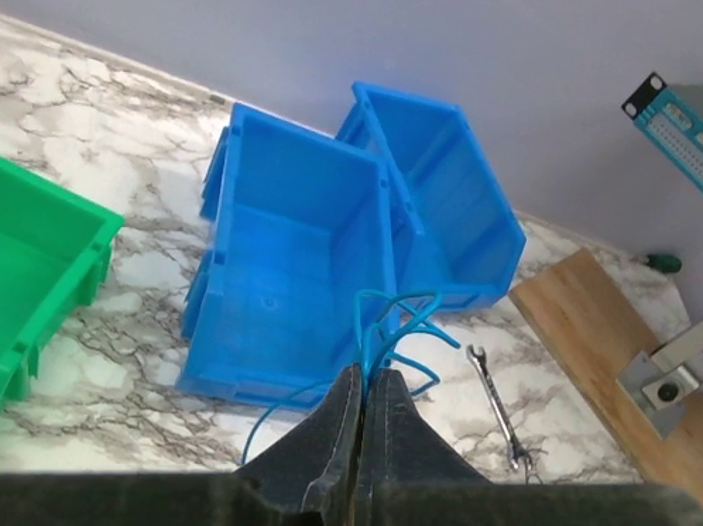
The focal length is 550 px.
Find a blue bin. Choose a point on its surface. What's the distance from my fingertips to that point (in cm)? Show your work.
Where the fingertips would meet: pixel (374, 382), depth ≈ 14.9 cm
Blue bin: pixel (458, 234), depth ≈ 66.9 cm
Ahead = object depth − fingertip depth = 66.9 − 14.9 = 52.0 cm
Right of the fingertips ≈ 7.9 cm
Down from the fingertips ≈ -11.3 cm
Total distance = √(ahead² + right² + down²) = √(52.0² + 7.9² + (-11.3)²) = 53.8 cm
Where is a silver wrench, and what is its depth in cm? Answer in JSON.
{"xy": [476, 356], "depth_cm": 62.8}
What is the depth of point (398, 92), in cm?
61.9
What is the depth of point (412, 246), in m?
0.518
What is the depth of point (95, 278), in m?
0.394
